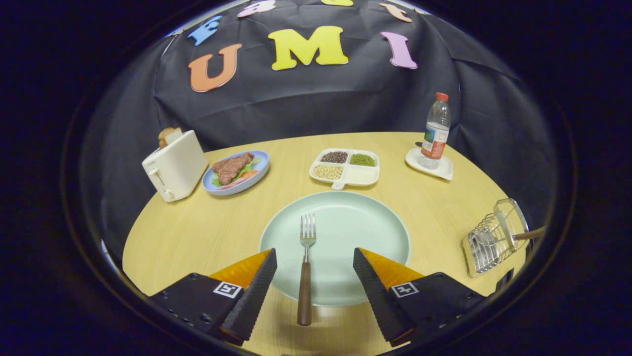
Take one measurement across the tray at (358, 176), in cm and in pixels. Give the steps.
Actual size ≈ 16.8 cm
Edges: (309, 169), (379, 169)
Size in pixels = 379 - 309 = 70 px
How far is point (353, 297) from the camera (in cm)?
13.4
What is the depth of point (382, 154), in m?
0.453
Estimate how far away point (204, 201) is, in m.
0.327
